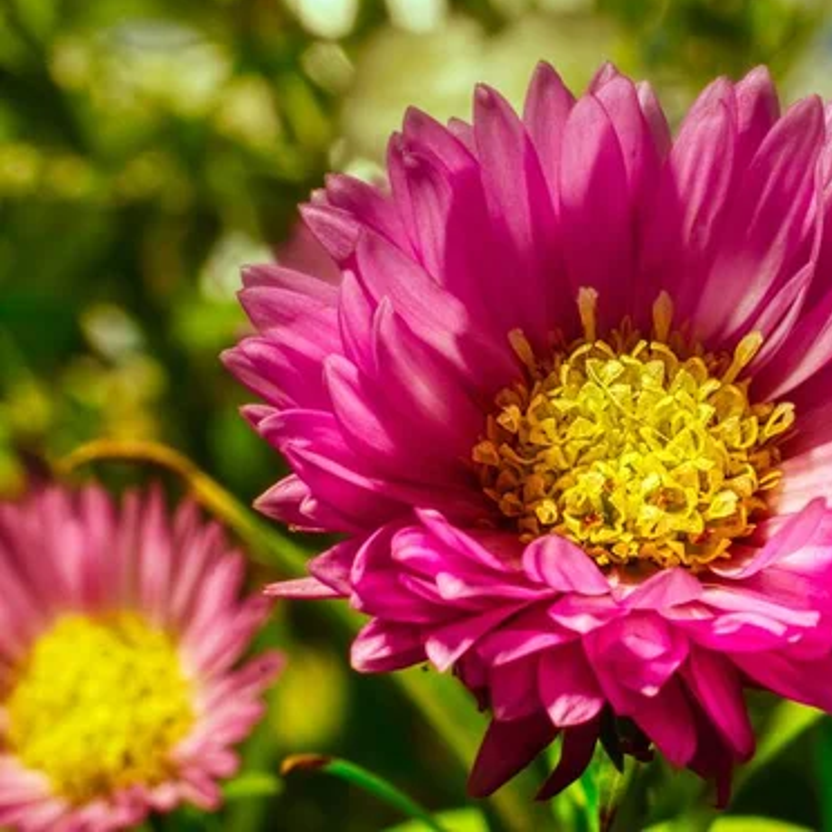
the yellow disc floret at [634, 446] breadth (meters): 0.02
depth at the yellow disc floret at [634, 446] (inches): 8
